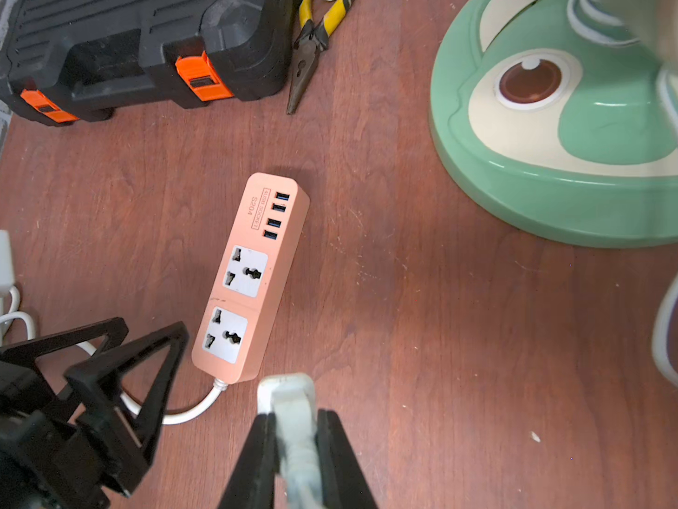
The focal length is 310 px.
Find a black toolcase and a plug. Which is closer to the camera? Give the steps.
Black toolcase: pixel (107, 45), depth: about 33.0 cm
Plug: pixel (264, 234), depth: about 26.1 cm
Comparison: 26.1 < 33.0
Closer: plug
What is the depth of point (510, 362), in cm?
20.9
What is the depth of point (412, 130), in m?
0.266
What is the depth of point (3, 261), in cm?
14.8
